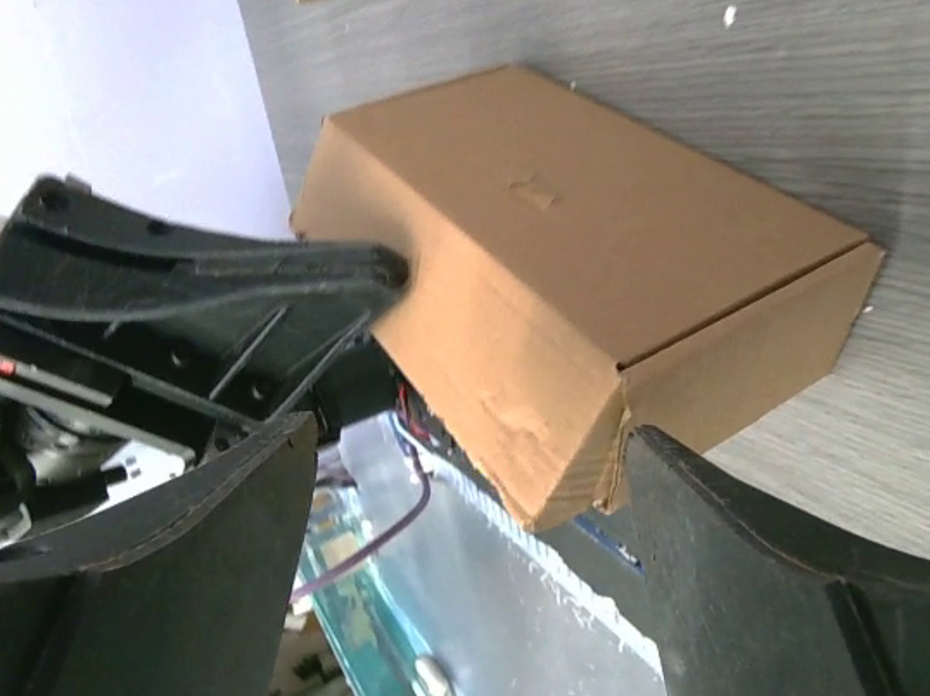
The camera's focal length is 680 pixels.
Let's figure out how wide the box at (611, 284) is.
12 cm, roughly.

At what distance from the camera does the box at (611, 284) appear?
That's 17 cm.

